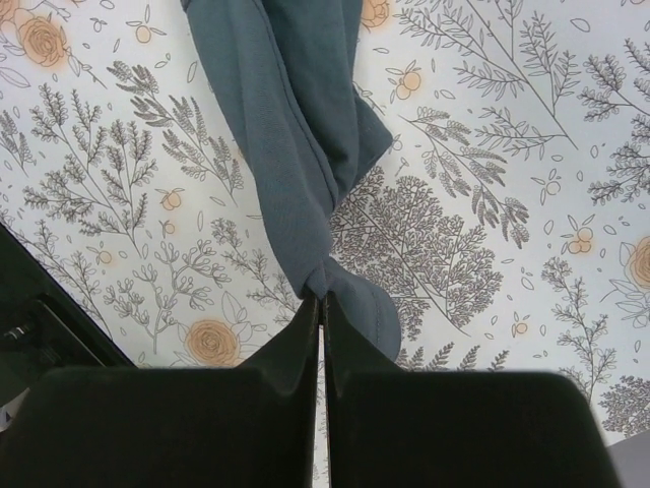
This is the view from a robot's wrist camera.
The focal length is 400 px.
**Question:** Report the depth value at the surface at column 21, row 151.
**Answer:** Around 10.3 inches.

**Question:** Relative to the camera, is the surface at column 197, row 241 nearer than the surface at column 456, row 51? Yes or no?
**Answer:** No.

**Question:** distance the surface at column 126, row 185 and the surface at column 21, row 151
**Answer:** Around 2.9 inches.

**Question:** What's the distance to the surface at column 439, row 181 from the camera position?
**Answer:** Around 9.6 inches.

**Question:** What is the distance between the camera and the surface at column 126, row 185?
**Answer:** Around 10.3 inches.

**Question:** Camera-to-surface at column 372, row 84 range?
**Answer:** Around 9.1 inches.

